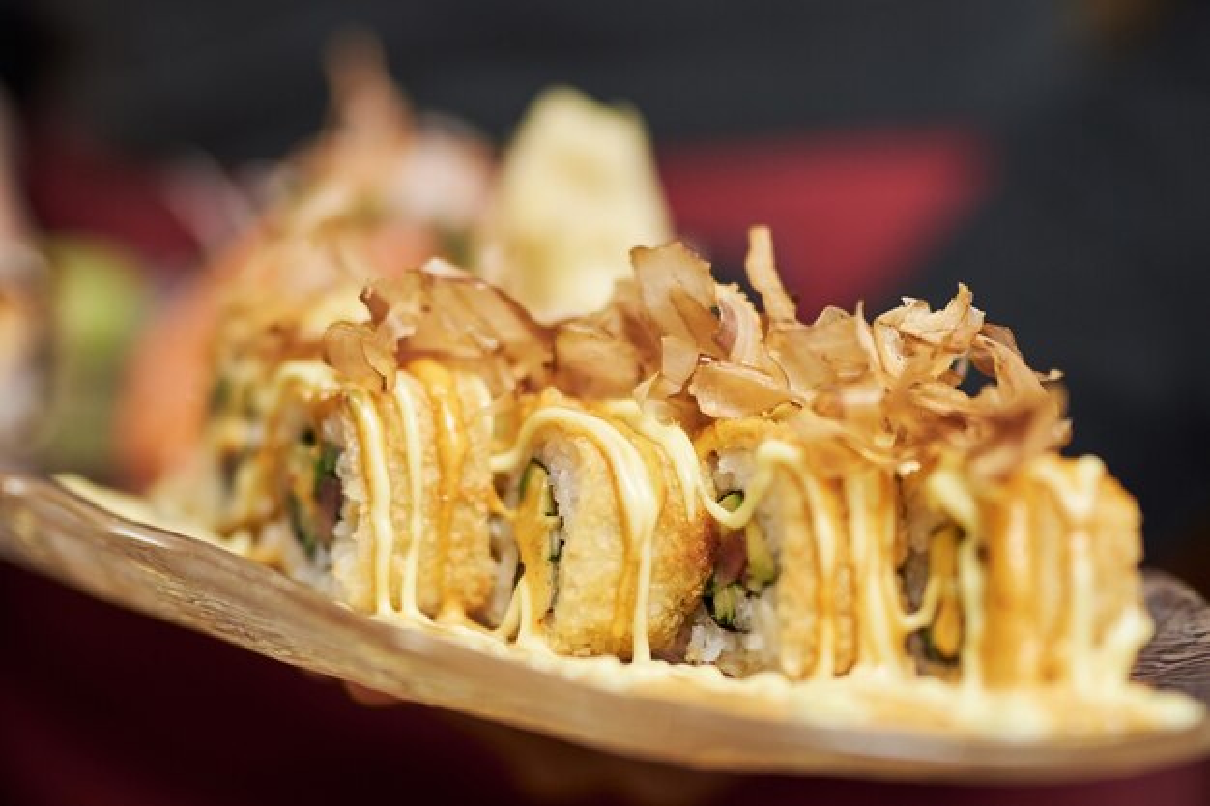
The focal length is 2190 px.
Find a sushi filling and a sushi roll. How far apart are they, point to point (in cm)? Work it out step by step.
Sushi filling: pixel (540, 518), depth ≈ 35.6 cm
Sushi roll: pixel (600, 534), depth ≈ 34.6 cm
Gap across the image ≈ 1.0 cm
Depth gap = 35.6 − 34.6 = 1.0 cm
Total distance = √(gap across the image² + depth gap²) = √(1.0² + 1.0²) = 1.4 cm
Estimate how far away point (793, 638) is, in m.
0.334
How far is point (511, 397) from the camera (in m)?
0.371
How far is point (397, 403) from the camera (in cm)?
36.2
